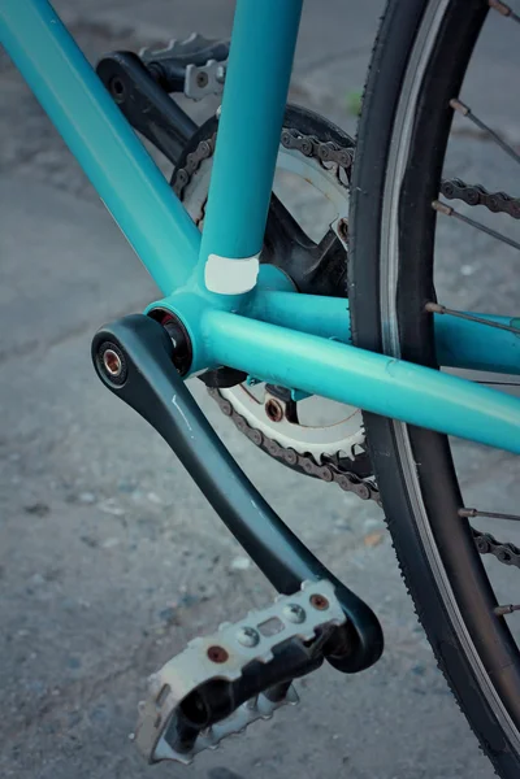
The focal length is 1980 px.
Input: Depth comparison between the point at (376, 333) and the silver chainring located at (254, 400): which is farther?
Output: silver chainring located at (254, 400)
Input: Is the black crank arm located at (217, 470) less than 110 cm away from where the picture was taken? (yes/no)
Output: Yes.
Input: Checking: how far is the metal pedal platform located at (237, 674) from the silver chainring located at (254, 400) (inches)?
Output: 9.7
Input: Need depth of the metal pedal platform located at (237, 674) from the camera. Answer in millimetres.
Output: 773
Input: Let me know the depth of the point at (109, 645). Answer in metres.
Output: 1.010
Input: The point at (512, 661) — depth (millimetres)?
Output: 830
